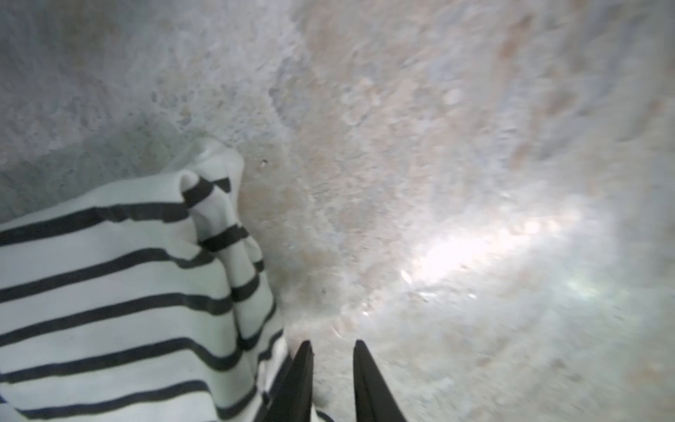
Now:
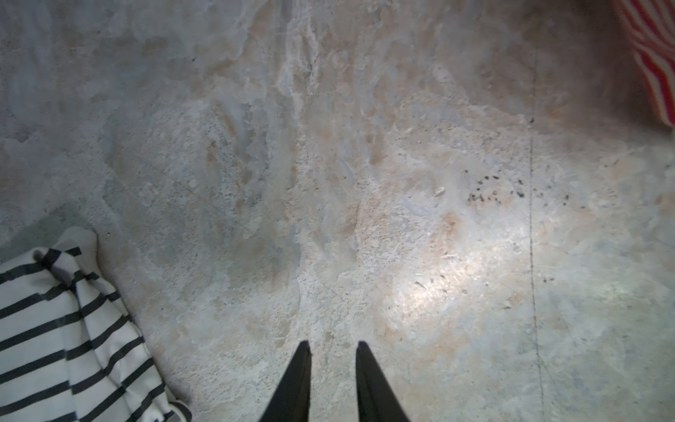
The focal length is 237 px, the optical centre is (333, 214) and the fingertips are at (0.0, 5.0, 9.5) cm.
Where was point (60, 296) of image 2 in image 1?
[212, 265]
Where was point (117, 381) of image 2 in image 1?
[263, 387]
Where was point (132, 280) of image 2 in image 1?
[286, 243]
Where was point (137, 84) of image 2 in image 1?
out of view
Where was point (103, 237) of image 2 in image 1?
[254, 166]
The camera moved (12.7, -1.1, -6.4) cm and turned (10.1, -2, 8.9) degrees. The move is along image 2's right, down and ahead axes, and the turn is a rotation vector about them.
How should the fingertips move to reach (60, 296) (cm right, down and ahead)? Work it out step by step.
In image 1: (212, 265)
Lens distortion: small
Without the rotation = (212, 265) rotated by (-10.1, 2, -8.9) degrees = (228, 328)
Shift in x = 228 - 60 = 168 px
Pixels from centre = 228 - 333 = -105 px
Depth = (focal length × move right - pixels from centre × move ahead) / shift = (237 × 12.7 - (-105) × (-6.4)) / 168 = (3009.9 - 672) / 168 = 2337.9 / 168 = 13.9 cm
Right of the camera ≈ -16.2 cm
Down from the camera ≈ 4.5 cm
From the fingertips = (right, down, depth) - fingertips = (-16.2, 4.5, 13.9) - (0.0, 5.0, 9.5) = (-16.2, -0.5, 4.4) cm
Between the fingers? no
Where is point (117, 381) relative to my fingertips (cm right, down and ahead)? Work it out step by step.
In image 1: (263, 387)
Lens distortion: small
Without the rotation = (263, 387) rotated by (-10.1, 2, -8.9) degrees = (296, 470)
Shift in x = 296 - 117 = 179 px
Pixels from centre = 296 - 333 = -37 px
Depth = (focal length × move right - pixels from centre × move ahead) / shift = (237 × 12.7 - (-37) × (-6.4)) / 179 = (3009.9 - 236.8) / 179 = 2773.1 / 179 = 15.5 cm
Right of the camera ≈ -14.3 cm
Down from the camera ≈ 10.3 cm
From the fingertips = (right, down, depth) - fingertips = (-14.3, 10.3, 15.5) - (0.0, 5.0, 9.5) = (-14.3, 5.3, 6.0) cm
Between the fingers? no
